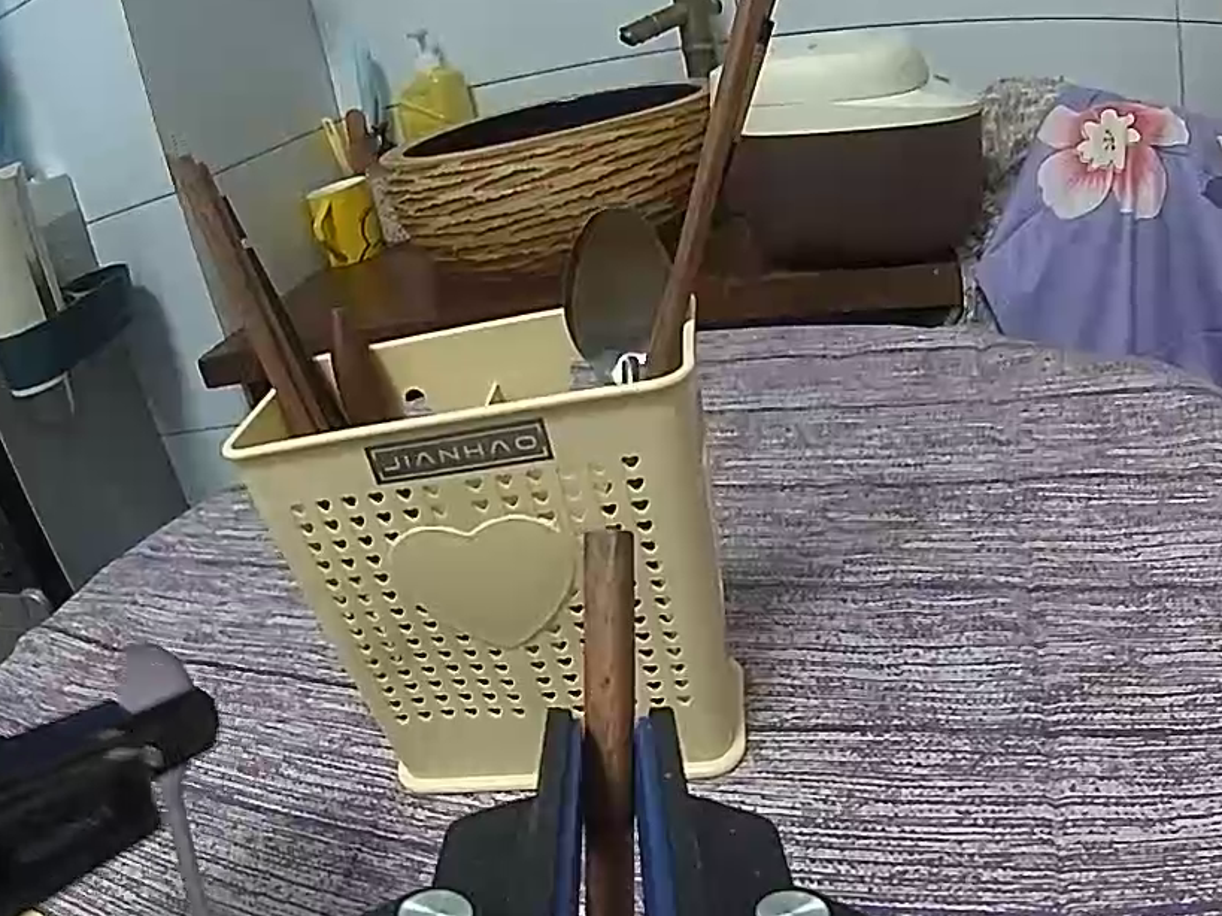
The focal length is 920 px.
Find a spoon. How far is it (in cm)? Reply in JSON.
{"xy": [616, 278], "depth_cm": 28.6}
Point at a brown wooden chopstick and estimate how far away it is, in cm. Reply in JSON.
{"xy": [749, 35], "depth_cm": 23.9}
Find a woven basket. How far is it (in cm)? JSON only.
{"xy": [509, 190], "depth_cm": 81.7}
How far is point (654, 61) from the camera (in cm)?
112.5
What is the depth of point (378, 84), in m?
1.194
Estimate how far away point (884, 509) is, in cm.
43.3
